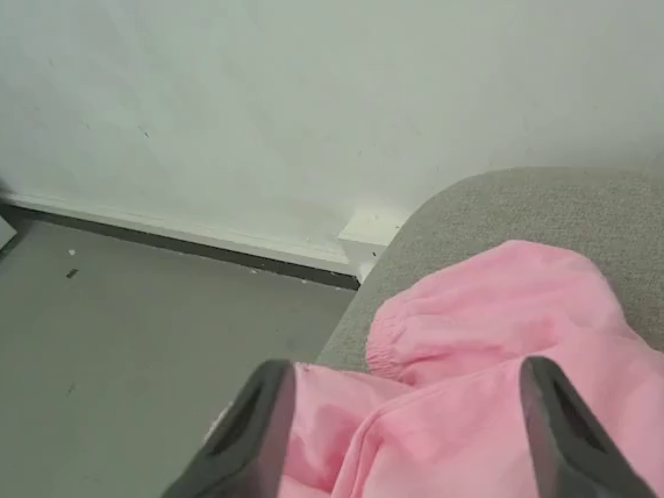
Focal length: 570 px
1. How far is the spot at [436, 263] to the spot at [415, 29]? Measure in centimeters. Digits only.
21.8
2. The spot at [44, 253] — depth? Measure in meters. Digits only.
1.253
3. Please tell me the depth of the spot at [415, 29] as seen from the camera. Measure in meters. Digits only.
0.470
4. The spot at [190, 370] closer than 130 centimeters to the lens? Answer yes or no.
yes
